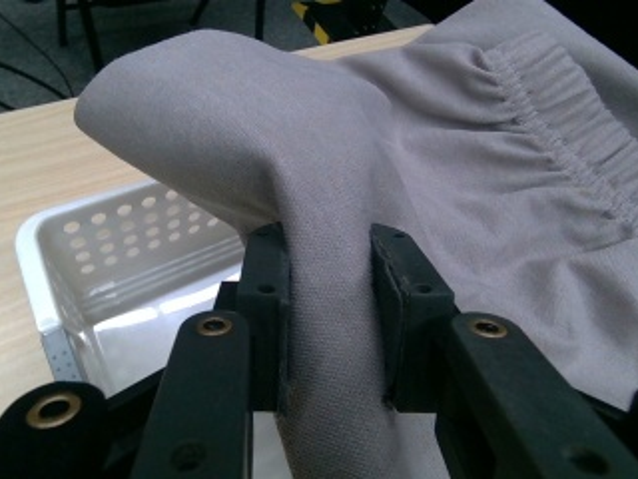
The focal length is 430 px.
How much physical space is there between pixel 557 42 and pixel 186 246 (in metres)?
0.244

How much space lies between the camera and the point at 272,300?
2.96 inches

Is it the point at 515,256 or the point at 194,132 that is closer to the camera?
the point at 194,132

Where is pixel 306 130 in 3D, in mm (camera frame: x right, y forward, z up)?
(-4, 112, 28)

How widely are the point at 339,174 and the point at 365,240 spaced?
18 millimetres

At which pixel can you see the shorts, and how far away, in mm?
[425, 170], 178 mm

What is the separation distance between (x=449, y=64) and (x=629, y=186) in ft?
0.278

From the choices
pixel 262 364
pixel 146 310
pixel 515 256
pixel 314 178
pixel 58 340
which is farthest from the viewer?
pixel 146 310

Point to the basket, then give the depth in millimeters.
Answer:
(108, 260), 271 millimeters

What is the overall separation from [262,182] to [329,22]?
1624 mm

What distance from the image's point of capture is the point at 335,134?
12.0cm

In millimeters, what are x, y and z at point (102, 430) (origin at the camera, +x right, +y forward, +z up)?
(-30, 57, -26)

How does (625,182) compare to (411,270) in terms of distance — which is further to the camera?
(625,182)

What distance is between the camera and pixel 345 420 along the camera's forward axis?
83 millimetres

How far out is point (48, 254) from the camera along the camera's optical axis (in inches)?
8.88

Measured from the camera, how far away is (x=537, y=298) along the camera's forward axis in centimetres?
15.5

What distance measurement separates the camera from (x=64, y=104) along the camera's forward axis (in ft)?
1.176

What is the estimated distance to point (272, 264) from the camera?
3.37 inches

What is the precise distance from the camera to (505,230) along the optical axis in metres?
0.172
